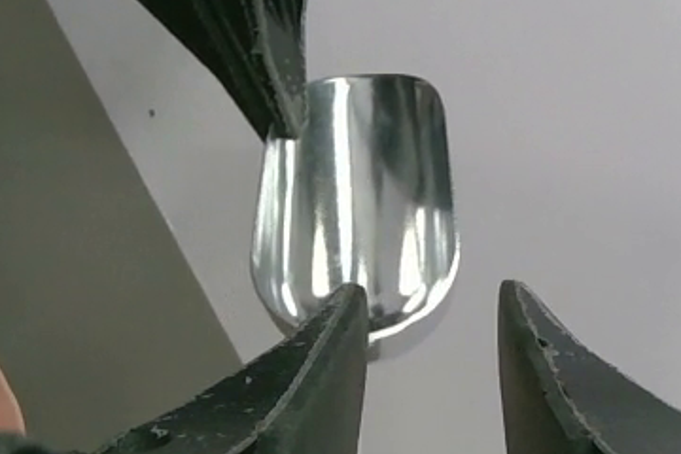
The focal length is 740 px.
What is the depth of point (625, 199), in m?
0.544
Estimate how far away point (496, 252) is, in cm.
56.9
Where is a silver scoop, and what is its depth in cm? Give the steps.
Location: (356, 203)
Opposite edges: (256, 216), (454, 216)
Apparent size = 454 - 256 = 198 px
True size: about 6.1 cm
Distance from the camera = focal length * true size / apparent size = 740 * 6.1 / 198 = 22.8 cm
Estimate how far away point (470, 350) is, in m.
0.578
